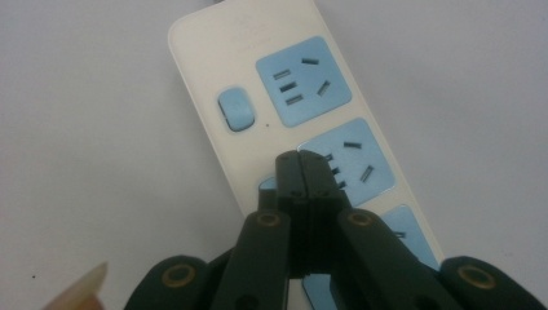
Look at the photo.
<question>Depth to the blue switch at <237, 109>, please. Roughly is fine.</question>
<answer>Looks like 12 cm.</answer>
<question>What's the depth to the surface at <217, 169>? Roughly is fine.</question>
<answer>About 15 cm from the camera.</answer>
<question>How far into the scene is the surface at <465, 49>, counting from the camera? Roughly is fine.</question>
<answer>17 cm, roughly.</answer>
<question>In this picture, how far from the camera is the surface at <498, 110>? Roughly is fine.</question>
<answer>Its depth is about 16 cm.</answer>
